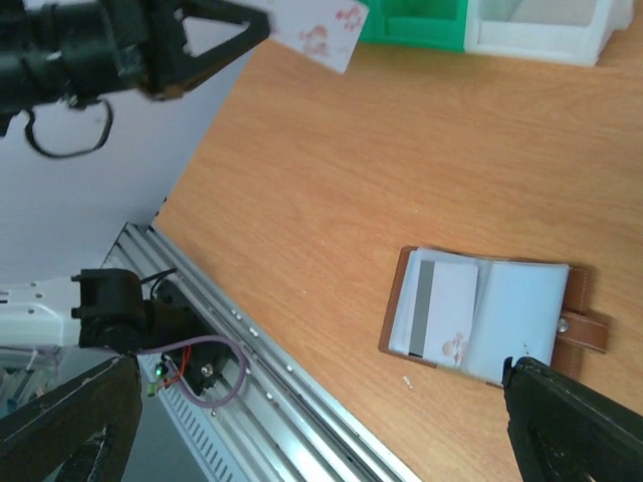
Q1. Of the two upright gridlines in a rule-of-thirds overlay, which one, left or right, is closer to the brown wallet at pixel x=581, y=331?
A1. right

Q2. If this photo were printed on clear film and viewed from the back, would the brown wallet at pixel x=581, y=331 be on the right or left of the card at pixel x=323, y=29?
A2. left

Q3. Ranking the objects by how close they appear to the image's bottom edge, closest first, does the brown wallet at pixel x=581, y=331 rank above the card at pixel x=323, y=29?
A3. yes

